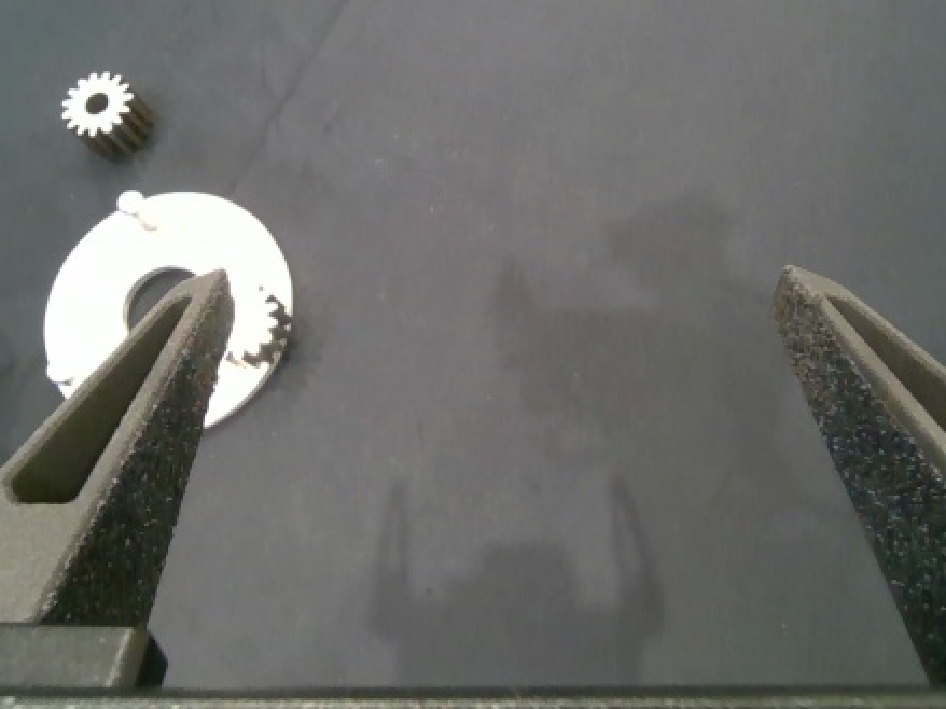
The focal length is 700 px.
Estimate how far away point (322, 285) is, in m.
0.384
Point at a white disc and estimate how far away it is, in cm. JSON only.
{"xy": [182, 231], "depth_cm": 39.4}
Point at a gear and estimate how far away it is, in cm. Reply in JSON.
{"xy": [106, 115], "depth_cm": 40.4}
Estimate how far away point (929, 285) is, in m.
0.349
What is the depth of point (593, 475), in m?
0.341
